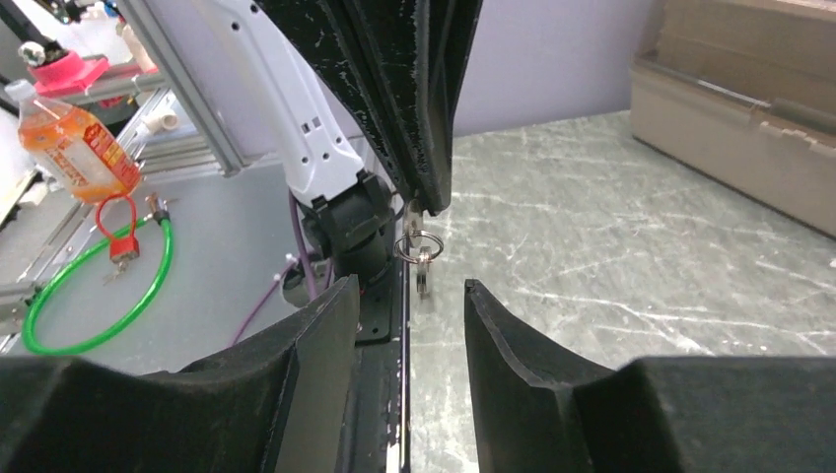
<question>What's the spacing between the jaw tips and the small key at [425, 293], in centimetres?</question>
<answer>Approximately 32.6 centimetres.</answer>
